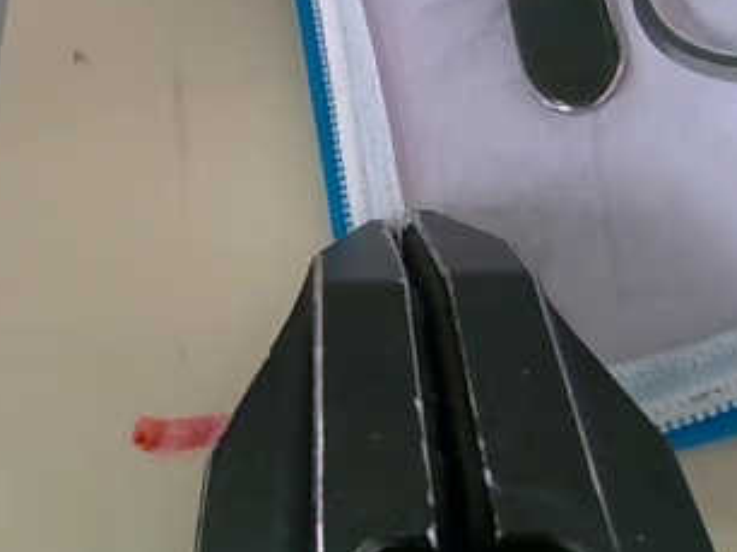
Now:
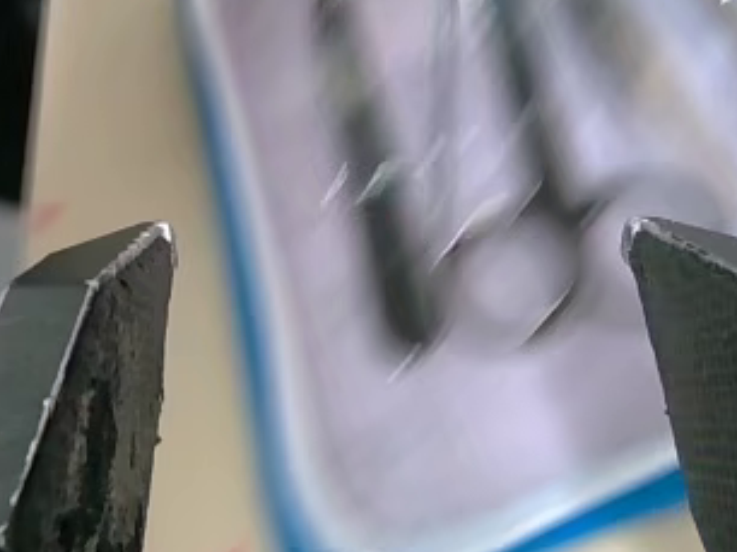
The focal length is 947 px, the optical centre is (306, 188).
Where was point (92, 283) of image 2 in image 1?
on the gripper
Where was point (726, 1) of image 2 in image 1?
out of view
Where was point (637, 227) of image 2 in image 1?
on the gripper
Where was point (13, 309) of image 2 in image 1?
on the gripper
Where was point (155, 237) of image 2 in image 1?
on the gripper
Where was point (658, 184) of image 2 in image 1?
out of view
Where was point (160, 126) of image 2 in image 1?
out of view
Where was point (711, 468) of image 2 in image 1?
on the gripper
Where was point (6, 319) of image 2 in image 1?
on the gripper
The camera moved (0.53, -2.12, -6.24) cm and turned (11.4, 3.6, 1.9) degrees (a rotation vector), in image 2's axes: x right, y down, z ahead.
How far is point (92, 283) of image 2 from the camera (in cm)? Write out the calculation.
Same point in image 1: it moves with the camera, so can't triangulate
Depth ≈ 7.4 cm
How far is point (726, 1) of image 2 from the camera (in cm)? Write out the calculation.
Same point in image 1: out of view, so can't triangulate
Depth ≈ 19.5 cm
